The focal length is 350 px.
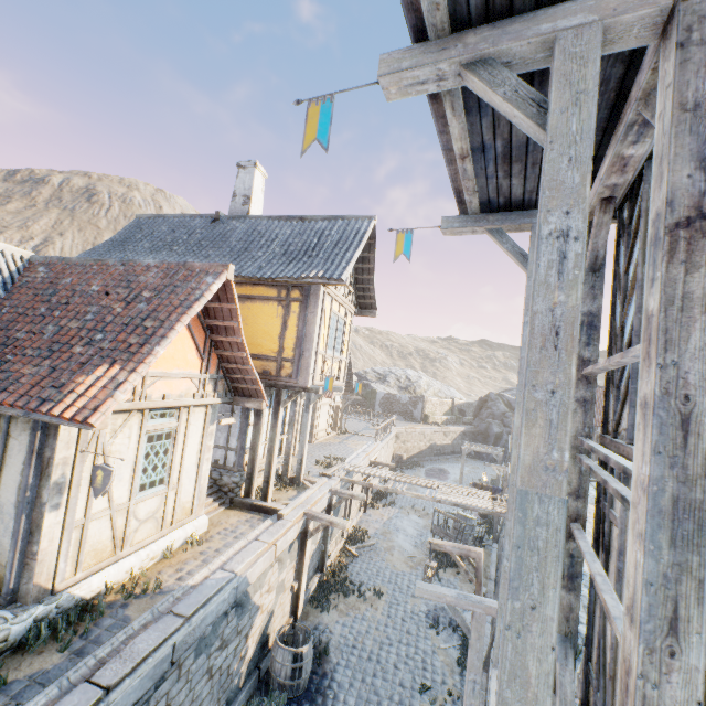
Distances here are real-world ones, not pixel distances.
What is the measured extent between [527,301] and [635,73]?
2.44 meters

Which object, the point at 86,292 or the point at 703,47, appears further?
the point at 86,292

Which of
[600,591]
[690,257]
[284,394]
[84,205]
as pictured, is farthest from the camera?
[84,205]

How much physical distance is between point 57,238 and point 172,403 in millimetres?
76026

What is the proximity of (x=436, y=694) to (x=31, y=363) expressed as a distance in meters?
11.6

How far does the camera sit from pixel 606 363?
3.24 meters

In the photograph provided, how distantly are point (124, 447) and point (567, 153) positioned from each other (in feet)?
25.6

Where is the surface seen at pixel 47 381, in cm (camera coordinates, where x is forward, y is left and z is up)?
(539, 465, -43)

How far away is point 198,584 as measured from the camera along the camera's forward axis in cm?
692

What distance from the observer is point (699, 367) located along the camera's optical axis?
178 cm

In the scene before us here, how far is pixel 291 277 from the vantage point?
33.4 ft

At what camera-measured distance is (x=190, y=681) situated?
20.1 ft

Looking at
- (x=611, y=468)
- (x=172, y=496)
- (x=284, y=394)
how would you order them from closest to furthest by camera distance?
(x=611, y=468) → (x=172, y=496) → (x=284, y=394)

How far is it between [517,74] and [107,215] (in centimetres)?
9196

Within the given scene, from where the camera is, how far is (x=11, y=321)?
682cm

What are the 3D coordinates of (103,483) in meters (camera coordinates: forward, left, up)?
(5.60, 3.96, -2.07)

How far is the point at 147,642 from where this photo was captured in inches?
206

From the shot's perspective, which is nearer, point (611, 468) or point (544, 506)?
point (544, 506)

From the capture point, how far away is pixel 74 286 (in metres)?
7.48

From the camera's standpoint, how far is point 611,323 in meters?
4.17

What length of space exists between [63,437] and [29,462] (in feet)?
1.83

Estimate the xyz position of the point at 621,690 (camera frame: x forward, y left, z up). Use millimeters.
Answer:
(1909, -1453, -1823)

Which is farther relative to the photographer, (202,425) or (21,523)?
(202,425)
